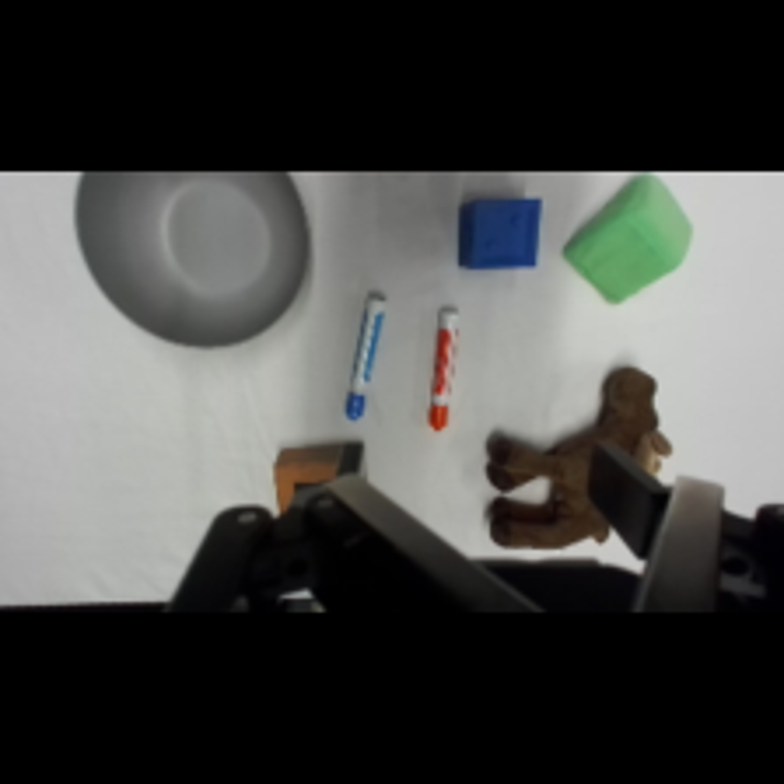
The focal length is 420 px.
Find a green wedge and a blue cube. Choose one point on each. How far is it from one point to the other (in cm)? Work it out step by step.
Green wedge: at (628, 239), depth ~ 38.4 cm
Blue cube: at (498, 232), depth ~ 36.0 cm
Difference in the image plane ~ 12.3 cm
Depth difference = 38.4 - 36.0 = 2.4 cm
Distance = sqrt(difference in the image plane**2 + depth difference**2) = sqrt(12.3**2 + 2.4**2) = 12.5 cm
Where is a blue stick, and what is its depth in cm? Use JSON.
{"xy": [365, 355], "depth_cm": 41.9}
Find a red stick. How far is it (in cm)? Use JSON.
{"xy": [442, 369], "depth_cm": 42.9}
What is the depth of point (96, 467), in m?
0.45
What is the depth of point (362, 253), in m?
0.40
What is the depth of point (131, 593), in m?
0.50
